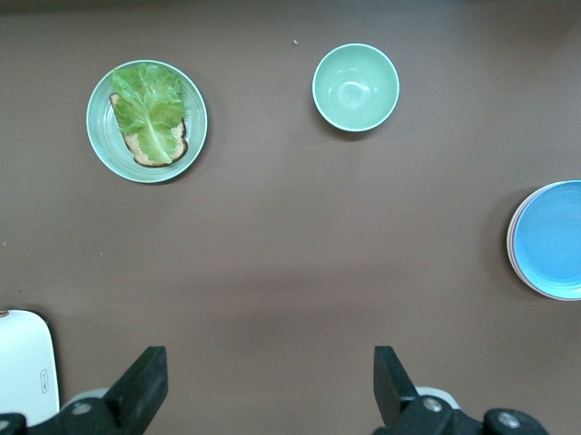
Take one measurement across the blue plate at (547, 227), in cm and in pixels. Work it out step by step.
Real span ≈ 17.9 cm
Edges: (546, 188), (546, 295)
Span in the image = 295 - 188 = 107 px
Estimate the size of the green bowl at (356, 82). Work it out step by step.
Real span ≈ 13.5 cm
Edges: (355, 43), (355, 130)
Span in the image = 130 - 43 = 87 px
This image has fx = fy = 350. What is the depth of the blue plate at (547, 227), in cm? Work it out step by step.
Distance = focal length × real span / span in the image = 350 × 17.9 / 107 = 58.6 cm
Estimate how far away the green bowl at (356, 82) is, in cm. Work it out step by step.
Distance = focal length × real span / span in the image = 350 × 13.5 / 87 = 54.3 cm
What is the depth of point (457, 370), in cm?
62.5
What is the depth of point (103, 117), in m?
0.59
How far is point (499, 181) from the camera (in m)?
0.60
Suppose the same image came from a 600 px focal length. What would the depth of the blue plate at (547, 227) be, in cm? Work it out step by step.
Distance = focal length × real span / span in the image = 600 × 17.9 / 107 = 100.4 cm
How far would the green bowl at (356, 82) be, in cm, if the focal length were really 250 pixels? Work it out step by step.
Distance = focal length × real span / span in the image = 250 × 13.5 / 87 = 38.8 cm
